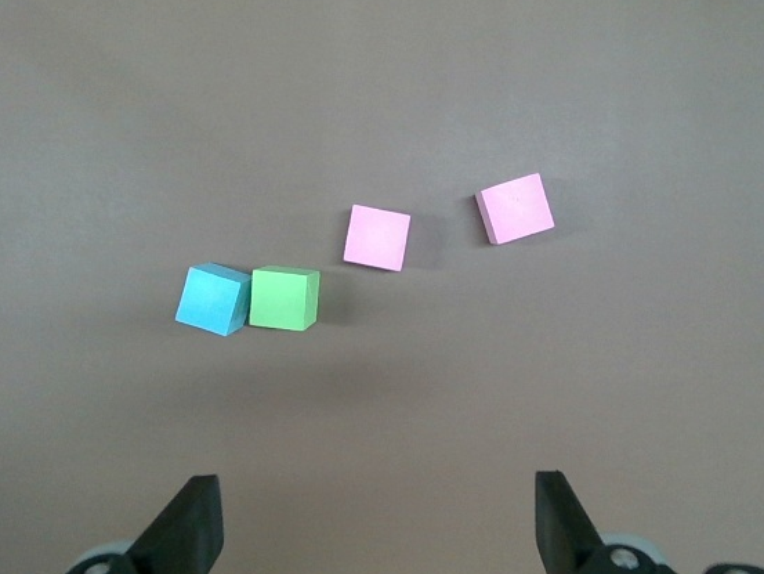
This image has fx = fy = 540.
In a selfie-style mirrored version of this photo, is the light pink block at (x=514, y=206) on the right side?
No
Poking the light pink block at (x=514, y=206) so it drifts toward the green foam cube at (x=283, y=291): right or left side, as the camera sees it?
Right
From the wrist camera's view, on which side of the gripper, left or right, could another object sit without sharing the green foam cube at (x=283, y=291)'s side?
Right
